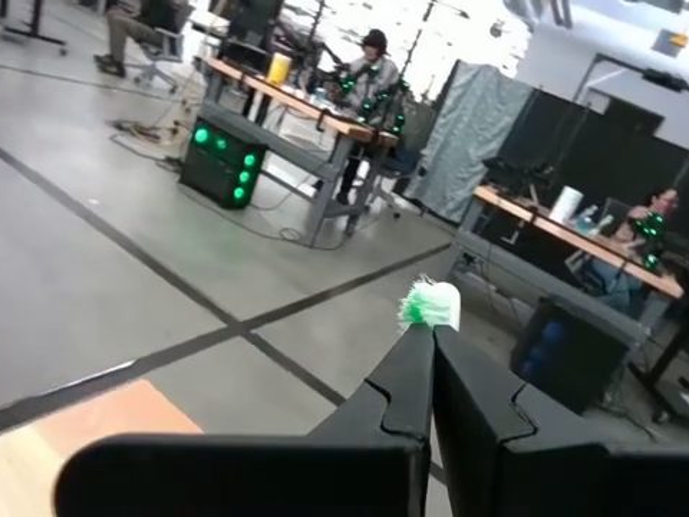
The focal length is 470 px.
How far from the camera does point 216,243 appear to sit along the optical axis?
8.718ft

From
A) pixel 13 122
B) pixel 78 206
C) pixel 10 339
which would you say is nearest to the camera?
pixel 10 339

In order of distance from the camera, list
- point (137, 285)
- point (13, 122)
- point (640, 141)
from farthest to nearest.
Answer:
point (640, 141) > point (13, 122) > point (137, 285)

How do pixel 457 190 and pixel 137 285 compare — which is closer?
pixel 137 285

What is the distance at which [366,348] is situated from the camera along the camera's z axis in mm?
2271

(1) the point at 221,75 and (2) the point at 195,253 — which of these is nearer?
(2) the point at 195,253

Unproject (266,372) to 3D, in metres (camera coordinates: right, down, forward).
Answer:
(-0.299, 0.442, 1.828)

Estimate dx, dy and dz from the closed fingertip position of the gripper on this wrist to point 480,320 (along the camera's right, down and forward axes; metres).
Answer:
(0.894, 0.399, 2.944)

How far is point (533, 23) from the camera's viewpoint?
453.5 cm

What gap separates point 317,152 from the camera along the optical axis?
312.7cm

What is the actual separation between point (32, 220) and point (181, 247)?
2.079 feet

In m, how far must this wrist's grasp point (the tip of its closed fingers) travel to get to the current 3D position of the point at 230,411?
1.601

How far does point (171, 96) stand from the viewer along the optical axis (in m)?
5.003

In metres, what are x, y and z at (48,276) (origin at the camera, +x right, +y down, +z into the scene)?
(-1.129, 0.069, 1.869)

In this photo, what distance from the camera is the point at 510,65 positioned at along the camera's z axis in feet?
15.140

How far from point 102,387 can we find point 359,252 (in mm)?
2131

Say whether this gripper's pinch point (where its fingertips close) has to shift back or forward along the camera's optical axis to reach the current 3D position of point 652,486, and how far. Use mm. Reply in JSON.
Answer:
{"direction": "back", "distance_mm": 75}

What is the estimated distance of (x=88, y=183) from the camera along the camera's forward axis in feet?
8.933

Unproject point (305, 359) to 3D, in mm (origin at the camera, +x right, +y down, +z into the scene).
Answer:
(-164, 432, 2001)

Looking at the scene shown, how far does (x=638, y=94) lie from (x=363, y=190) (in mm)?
2458

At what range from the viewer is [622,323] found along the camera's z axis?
2.360 metres

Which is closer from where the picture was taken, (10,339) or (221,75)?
(10,339)

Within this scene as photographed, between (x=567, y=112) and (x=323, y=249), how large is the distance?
2.425 metres

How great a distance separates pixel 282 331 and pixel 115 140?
228.6 centimetres

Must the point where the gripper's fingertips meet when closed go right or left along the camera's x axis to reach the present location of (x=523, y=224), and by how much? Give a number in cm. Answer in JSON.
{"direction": "right", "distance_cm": 108.4}

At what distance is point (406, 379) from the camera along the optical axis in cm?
7.5

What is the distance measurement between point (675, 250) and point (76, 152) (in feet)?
12.260
